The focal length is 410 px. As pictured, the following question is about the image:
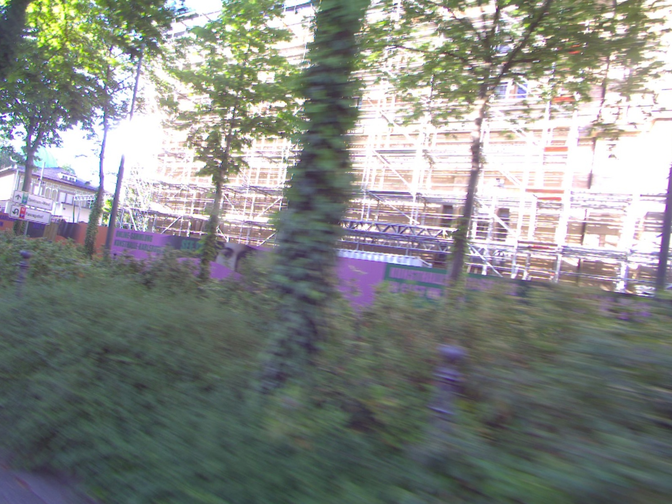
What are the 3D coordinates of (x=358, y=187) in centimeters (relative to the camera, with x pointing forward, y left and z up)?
(293, -15, 44)

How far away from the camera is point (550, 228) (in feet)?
63.9

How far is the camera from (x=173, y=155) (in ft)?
92.4

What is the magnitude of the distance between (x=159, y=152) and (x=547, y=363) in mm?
29420

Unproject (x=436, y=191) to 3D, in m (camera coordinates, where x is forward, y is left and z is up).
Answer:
(21.94, -5.18, 3.00)

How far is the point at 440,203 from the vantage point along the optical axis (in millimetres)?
21200

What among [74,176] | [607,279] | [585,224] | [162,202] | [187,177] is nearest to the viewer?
[607,279]

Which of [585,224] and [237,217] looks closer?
[585,224]

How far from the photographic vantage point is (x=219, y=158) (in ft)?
37.3

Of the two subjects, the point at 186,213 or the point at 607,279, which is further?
the point at 186,213

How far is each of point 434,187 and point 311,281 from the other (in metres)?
20.3

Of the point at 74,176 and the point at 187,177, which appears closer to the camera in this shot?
the point at 187,177

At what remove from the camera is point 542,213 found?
19751mm

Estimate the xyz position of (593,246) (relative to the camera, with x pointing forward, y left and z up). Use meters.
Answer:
(18.14, -10.81, 0.20)

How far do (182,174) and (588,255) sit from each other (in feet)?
85.1

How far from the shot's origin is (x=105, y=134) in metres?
14.2

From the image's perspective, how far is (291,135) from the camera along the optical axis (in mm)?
2836

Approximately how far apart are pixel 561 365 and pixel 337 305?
178cm

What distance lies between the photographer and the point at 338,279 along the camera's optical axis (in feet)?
9.37

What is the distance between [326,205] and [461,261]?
18.6 ft

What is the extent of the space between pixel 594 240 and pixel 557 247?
240cm

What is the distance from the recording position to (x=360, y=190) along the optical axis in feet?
9.60

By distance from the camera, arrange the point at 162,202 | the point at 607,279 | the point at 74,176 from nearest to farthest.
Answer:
the point at 607,279, the point at 162,202, the point at 74,176
